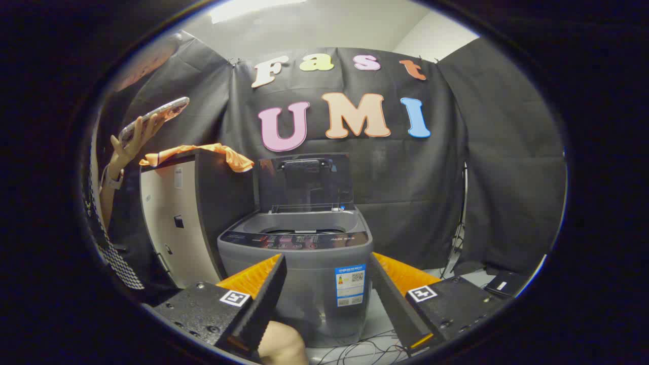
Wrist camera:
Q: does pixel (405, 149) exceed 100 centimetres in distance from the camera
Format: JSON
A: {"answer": false}
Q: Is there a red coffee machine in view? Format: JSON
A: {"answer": false}
